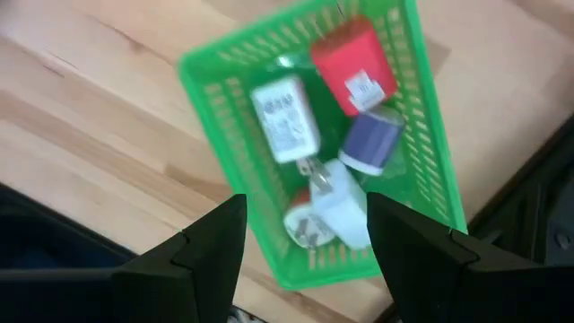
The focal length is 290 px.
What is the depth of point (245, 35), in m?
0.136
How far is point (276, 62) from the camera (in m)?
0.189
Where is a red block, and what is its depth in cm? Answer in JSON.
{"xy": [356, 59], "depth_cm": 14.4}
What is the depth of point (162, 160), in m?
0.239
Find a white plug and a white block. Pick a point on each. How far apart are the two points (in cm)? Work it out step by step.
White plug: at (336, 208), depth ≈ 17.6 cm
White block: at (286, 117), depth ≈ 16.4 cm
Gap in the image plane ≈ 6.1 cm
Depth gap = 17.6 - 16.4 = 1.2 cm
Straight-line distance = sqrt(gap in the image plane^2 + depth gap^2) = sqrt(6.1^2 + 1.2^2) = 6.2 cm
